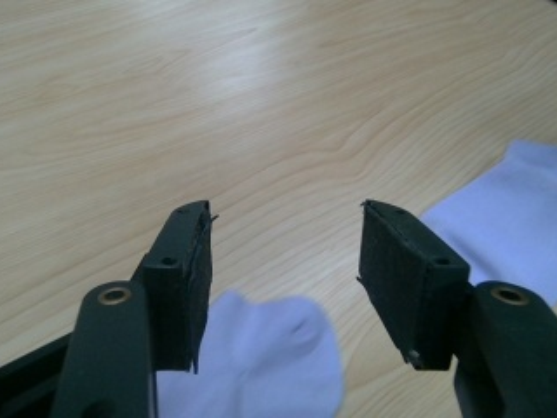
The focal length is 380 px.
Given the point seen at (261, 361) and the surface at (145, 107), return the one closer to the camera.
The point seen at (261, 361).
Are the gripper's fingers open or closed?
Open
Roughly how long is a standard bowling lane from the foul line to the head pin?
About 18 metres (60 feet)
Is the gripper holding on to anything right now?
No, nothing is between its fingers.
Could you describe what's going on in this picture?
A black two-fingered gripper is seen from above a light wood-grain surface. Two pieces of pale lavender, cloth-like material lie on the surface, one at the bottom of the view and one at the right edge. Some light reflects off the wood near the top.
